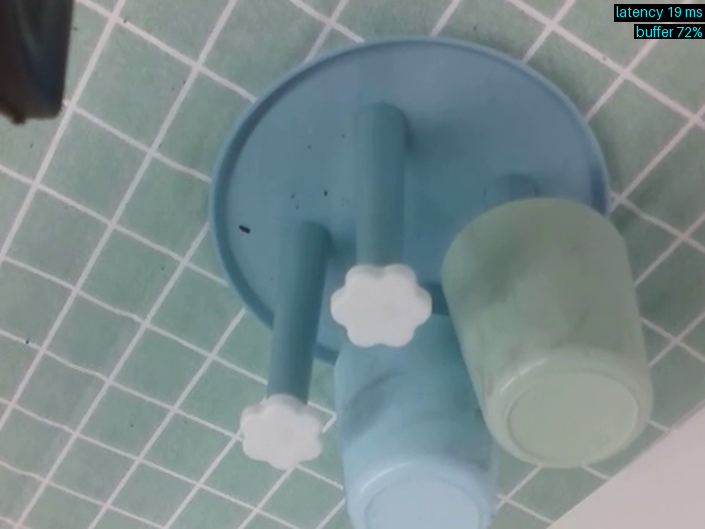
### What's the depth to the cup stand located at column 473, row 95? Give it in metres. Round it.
0.39 m

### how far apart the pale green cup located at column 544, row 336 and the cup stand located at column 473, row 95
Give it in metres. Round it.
0.13 m

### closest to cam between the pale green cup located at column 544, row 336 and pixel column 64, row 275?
The pale green cup located at column 544, row 336

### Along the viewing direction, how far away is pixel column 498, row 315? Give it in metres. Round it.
0.32 m

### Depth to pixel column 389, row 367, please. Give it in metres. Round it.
0.38 m

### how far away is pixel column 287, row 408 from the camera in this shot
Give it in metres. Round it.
0.32 m

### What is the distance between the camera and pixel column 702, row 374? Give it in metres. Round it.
0.47 m

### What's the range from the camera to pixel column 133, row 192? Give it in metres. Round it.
0.42 m

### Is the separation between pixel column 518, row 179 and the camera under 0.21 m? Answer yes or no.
No

